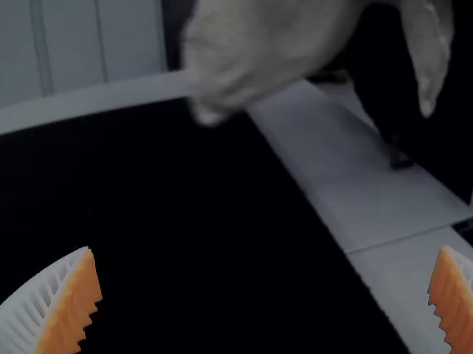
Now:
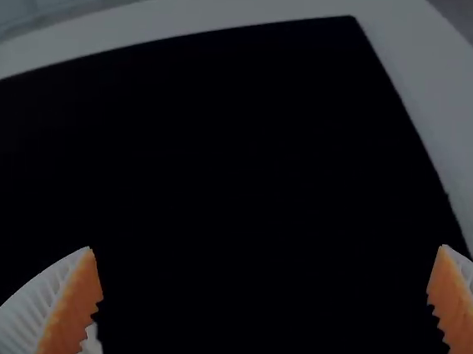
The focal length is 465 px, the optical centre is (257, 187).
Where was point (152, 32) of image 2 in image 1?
[64, 117]
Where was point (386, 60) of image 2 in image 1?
[256, 120]
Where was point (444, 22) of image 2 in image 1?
[311, 89]
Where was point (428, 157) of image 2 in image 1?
[286, 170]
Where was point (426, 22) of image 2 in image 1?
[295, 91]
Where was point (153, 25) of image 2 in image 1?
[65, 112]
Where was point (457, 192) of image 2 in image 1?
[314, 193]
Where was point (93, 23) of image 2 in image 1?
[15, 113]
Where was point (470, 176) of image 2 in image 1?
[325, 182]
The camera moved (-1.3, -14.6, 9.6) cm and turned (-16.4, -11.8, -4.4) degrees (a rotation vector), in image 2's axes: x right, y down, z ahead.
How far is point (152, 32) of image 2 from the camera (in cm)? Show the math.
Match in image 1: (64, 117)
Lens distortion: too large to triangulate
Depth by eye: about 76.2 cm
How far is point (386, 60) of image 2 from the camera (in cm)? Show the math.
Match in image 1: (256, 120)
Lens distortion: too large to triangulate
Depth by eye: about 61.4 cm
